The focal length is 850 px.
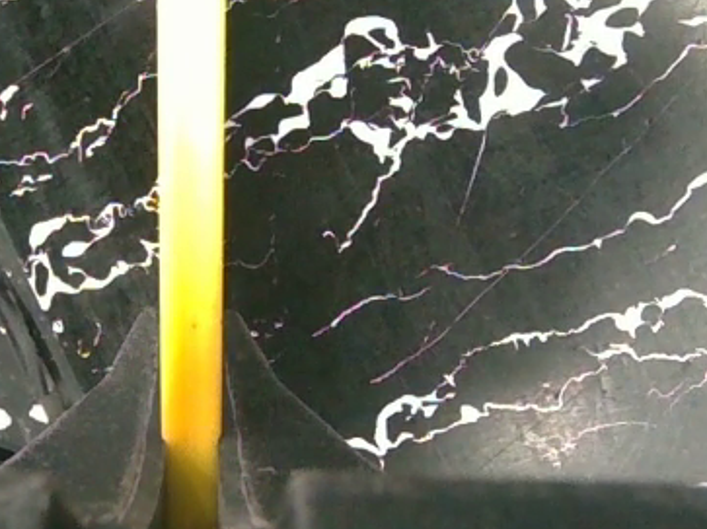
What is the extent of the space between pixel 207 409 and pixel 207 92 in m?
0.034

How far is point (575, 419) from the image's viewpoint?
32.8 centimetres

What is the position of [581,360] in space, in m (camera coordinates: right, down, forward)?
(0.079, 0.034, 0.321)

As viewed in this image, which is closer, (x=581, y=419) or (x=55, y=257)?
(x=581, y=419)

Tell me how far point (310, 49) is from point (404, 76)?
0.038 metres

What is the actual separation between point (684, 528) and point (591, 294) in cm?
28.6

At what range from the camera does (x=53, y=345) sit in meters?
0.403

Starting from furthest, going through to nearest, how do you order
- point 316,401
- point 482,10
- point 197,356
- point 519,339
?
point 316,401 → point 519,339 → point 482,10 → point 197,356

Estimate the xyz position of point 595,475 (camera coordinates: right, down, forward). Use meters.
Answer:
(0.086, 0.076, 0.331)

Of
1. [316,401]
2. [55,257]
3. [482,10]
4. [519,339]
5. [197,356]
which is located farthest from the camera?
[55,257]

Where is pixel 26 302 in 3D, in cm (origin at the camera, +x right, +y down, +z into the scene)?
(-16.3, 1.9, 40.3)

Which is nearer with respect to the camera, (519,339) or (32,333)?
(519,339)

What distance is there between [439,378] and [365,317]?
0.119 feet

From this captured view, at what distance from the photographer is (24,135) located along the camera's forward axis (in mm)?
376

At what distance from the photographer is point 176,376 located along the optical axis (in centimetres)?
9.0

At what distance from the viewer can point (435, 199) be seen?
323 mm

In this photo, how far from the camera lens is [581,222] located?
309mm

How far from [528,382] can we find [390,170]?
93 mm

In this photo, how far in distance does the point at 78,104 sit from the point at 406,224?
15.6cm

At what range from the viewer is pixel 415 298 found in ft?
1.099

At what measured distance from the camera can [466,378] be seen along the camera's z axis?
33.7 cm

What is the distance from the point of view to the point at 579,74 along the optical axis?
0.297 meters
